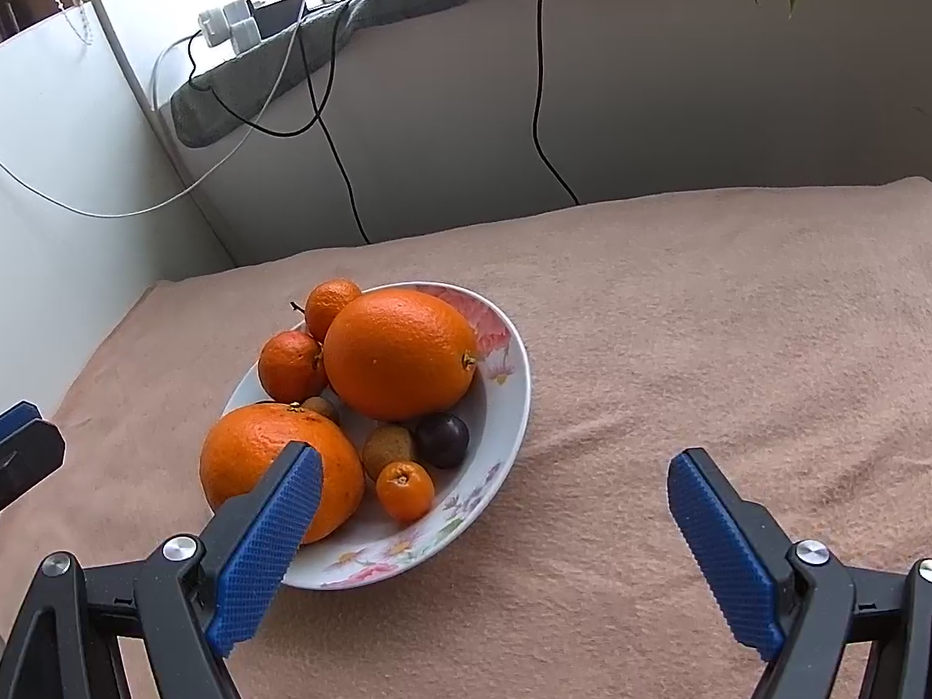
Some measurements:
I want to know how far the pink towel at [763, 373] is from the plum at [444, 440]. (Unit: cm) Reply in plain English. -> Approximately 15.2 cm.
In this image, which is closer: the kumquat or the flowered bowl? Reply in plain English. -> It's the kumquat.
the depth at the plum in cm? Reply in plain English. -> Maybe 20.4 cm.
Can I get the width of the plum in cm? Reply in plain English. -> Roughly 2.5 cm.
